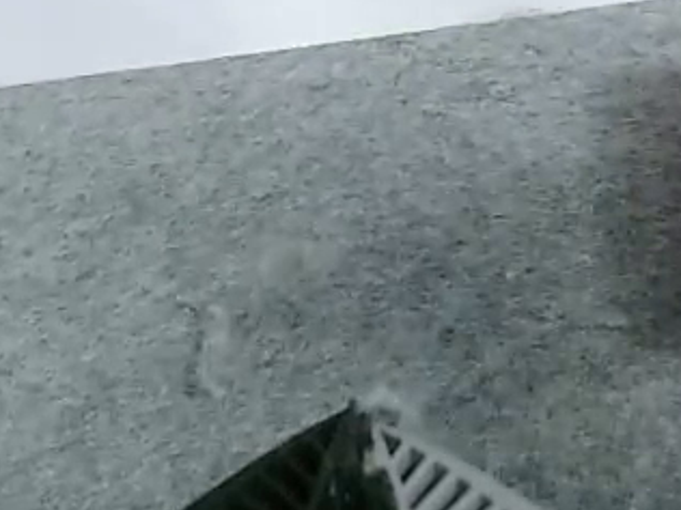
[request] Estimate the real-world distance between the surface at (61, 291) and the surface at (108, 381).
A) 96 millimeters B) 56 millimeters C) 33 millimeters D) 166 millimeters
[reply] B) 56 millimeters
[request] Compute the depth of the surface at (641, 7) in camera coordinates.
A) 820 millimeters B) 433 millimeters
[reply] B) 433 millimeters
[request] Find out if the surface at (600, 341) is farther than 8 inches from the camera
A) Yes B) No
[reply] A) Yes
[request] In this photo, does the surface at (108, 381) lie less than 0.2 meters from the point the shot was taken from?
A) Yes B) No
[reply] B) No
